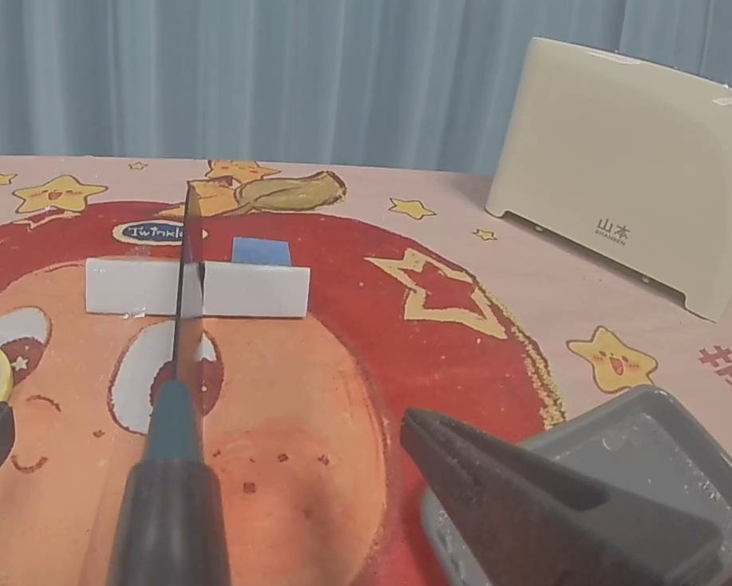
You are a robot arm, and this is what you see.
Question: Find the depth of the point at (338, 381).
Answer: Somewhere near 19.2 cm.

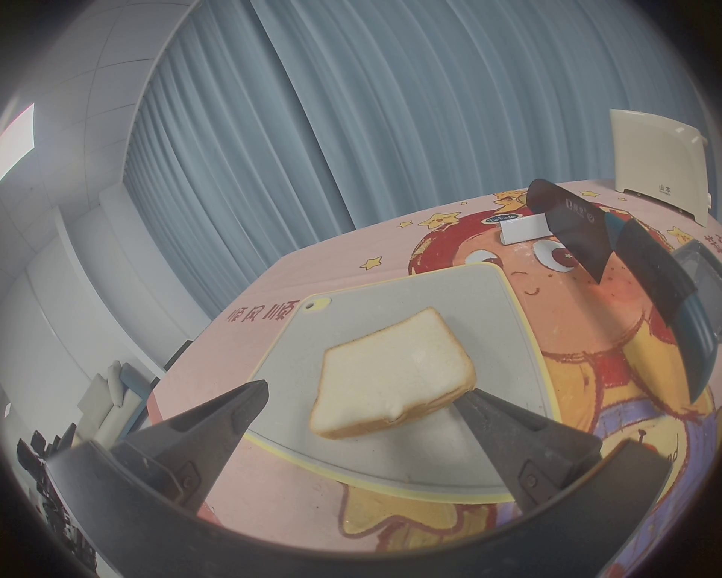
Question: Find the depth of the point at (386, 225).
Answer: Somewhere near 44.9 cm.

